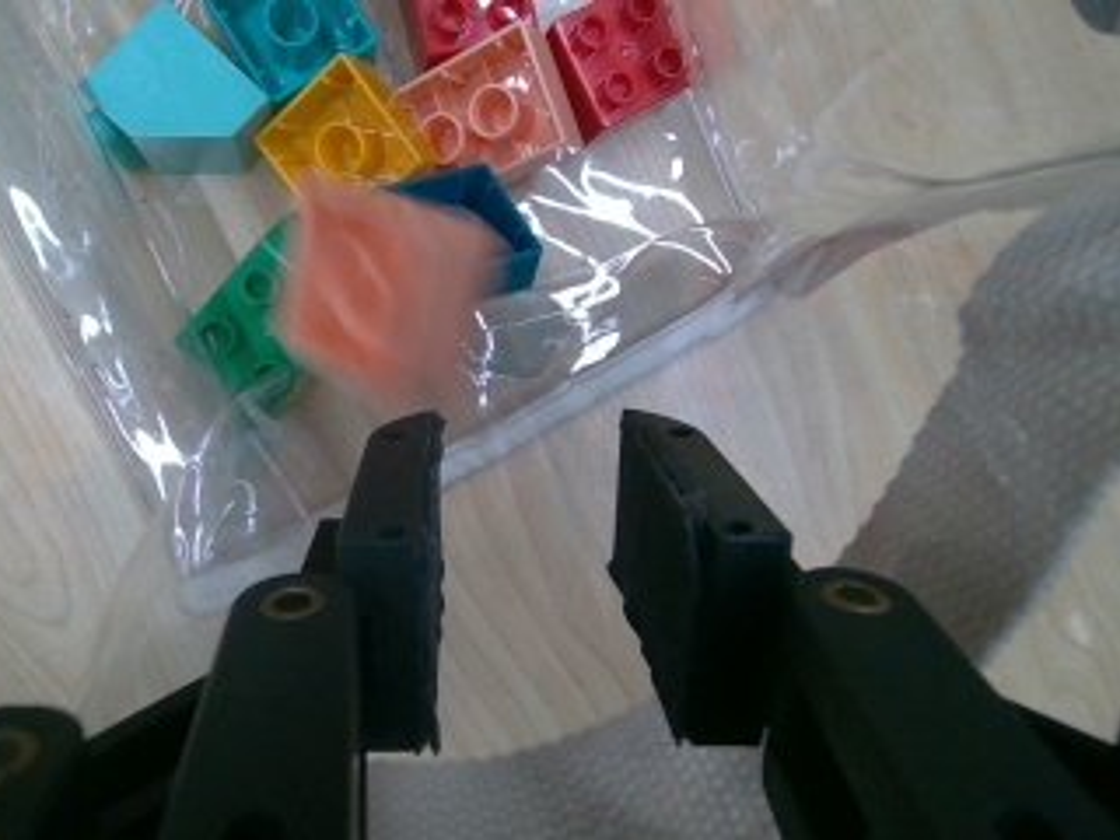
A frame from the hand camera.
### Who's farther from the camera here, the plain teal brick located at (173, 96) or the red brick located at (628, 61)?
the red brick

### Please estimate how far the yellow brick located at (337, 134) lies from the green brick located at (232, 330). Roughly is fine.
5 cm

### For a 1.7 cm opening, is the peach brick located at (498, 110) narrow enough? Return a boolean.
false

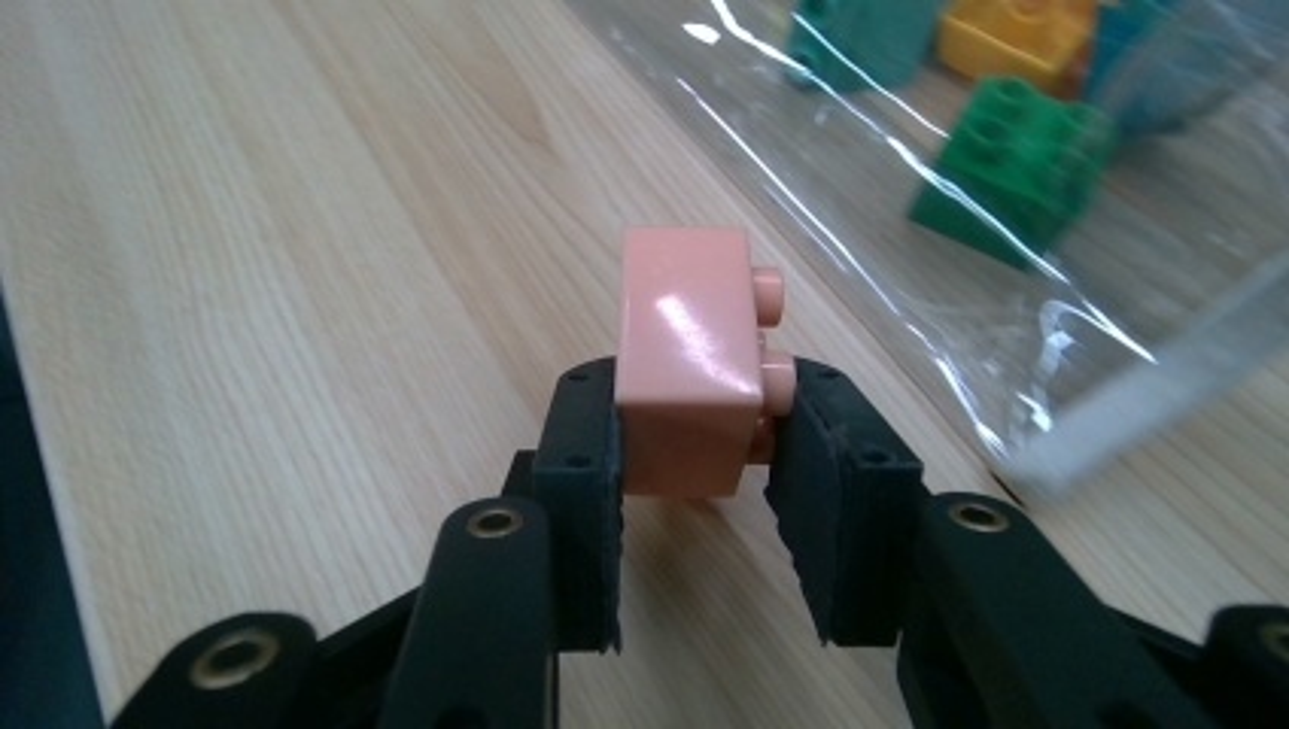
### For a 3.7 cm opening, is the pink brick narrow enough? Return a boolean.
true

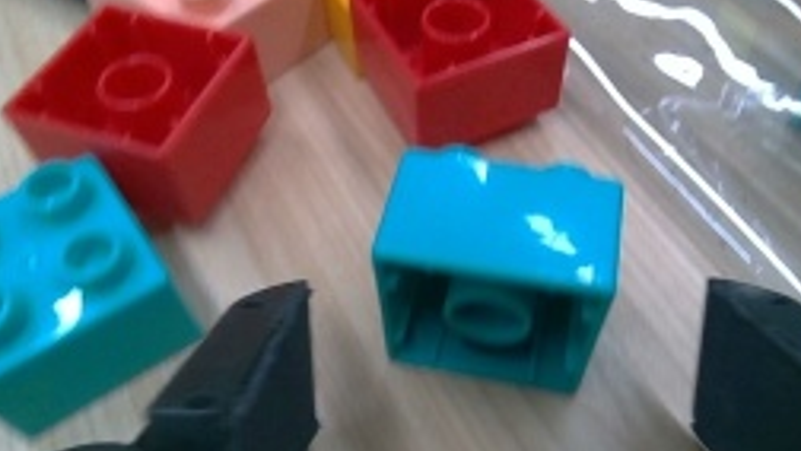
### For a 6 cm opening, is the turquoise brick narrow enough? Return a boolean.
true

